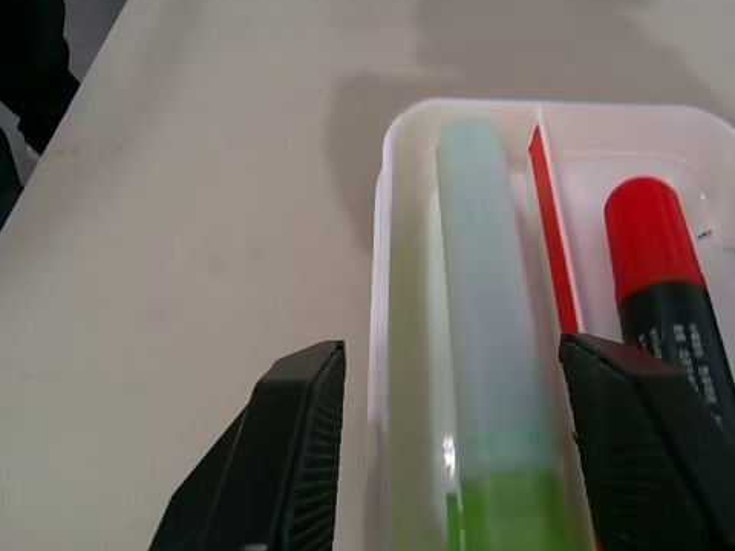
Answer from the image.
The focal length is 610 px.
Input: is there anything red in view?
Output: yes, there is
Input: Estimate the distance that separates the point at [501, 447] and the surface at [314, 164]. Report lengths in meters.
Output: about 0.095 meters
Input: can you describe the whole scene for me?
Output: a white plastic tray with a divider sits on a pale tabletop, with two dark gripper fingers reaching in from the bottom. one section holds a translucent pale green tube with a brighter green end, and the other holds a black cylindrical item with a red cap. something dark shows past the table's edge in the top left corner.
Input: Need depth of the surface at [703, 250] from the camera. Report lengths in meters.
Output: about 0.140 meters
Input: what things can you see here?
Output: a white divided tray, a pale green tube, a black marker-like item with a red cap, gripper fingers, a pale table
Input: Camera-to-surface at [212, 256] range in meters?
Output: about 0.151 meters
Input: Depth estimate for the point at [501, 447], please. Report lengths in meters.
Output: about 0.101 meters
